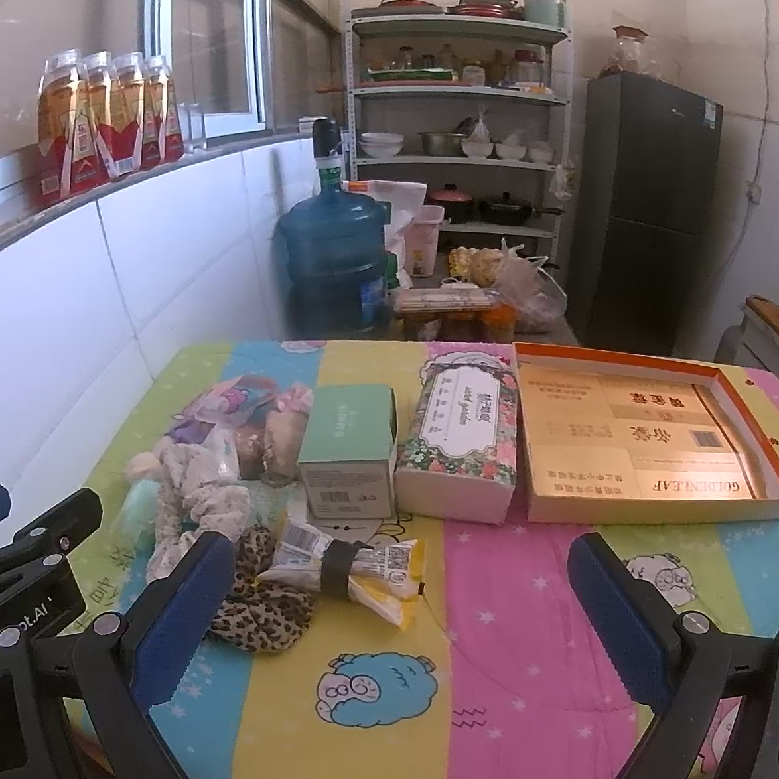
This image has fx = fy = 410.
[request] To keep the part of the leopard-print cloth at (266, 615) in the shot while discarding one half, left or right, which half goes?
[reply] Right.
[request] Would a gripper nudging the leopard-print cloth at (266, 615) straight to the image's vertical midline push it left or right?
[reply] Right.
